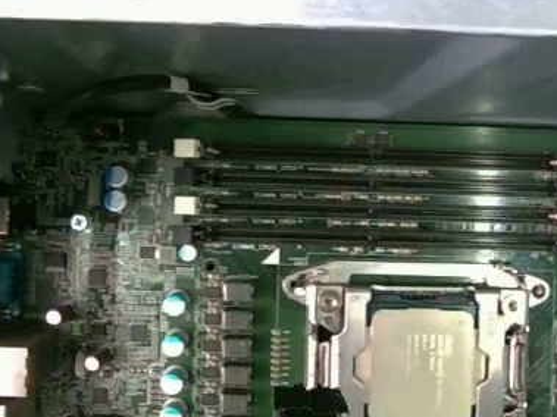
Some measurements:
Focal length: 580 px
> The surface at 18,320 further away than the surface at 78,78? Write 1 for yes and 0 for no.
1
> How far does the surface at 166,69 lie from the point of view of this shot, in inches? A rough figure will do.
6 inches
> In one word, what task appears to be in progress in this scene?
Assembly
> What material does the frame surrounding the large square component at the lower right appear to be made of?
Silvery metal
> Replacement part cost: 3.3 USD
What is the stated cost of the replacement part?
The replacement part costs 3.3 USD.
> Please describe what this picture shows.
The picture shows a view from above of a green circuit board inside a metal enclosure, with a processor in its socket, a row of long dark memory slots and numerous small electronic components.
